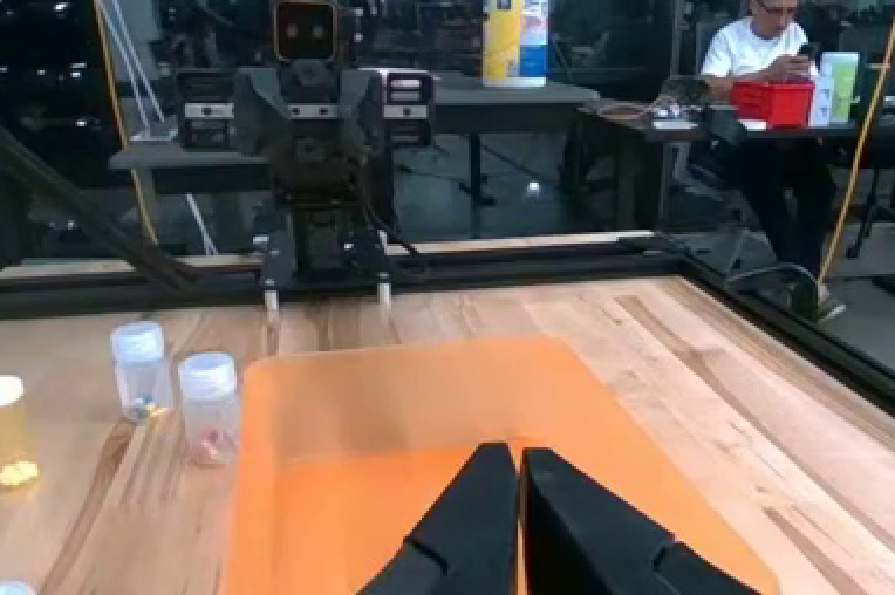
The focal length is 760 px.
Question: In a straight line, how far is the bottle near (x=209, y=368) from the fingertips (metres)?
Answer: 0.369

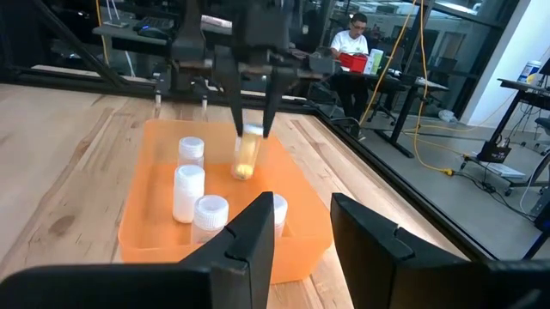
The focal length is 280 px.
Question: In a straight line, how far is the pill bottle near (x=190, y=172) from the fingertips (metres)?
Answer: 0.219

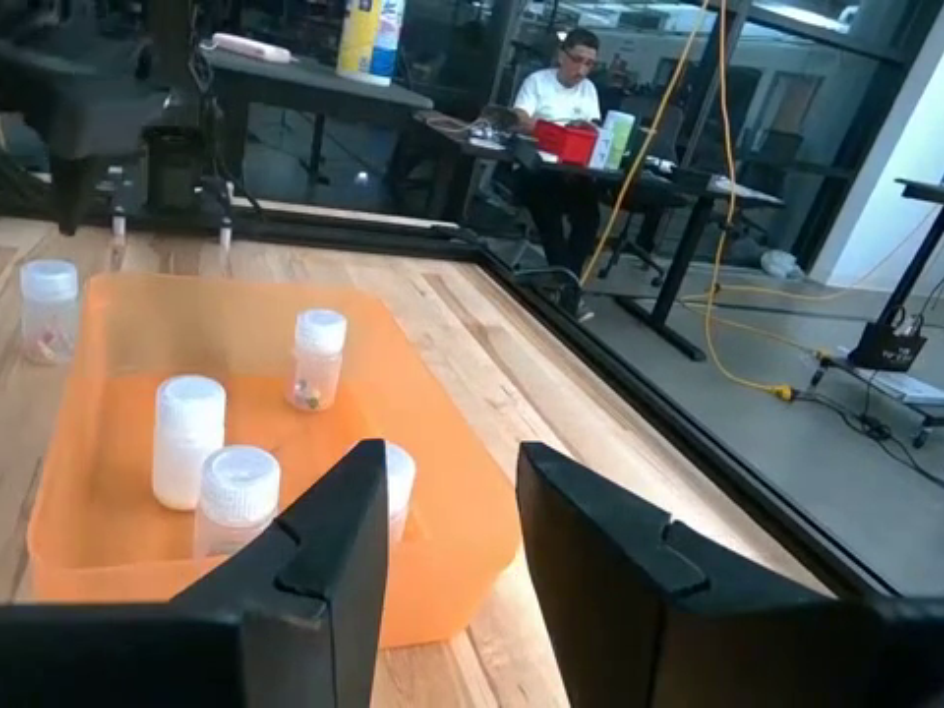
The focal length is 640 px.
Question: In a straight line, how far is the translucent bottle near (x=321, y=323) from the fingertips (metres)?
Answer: 0.306

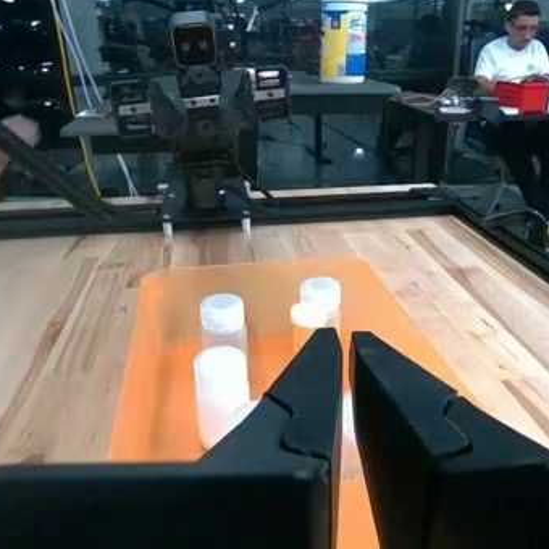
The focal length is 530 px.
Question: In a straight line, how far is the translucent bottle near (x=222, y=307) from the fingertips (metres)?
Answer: 0.287

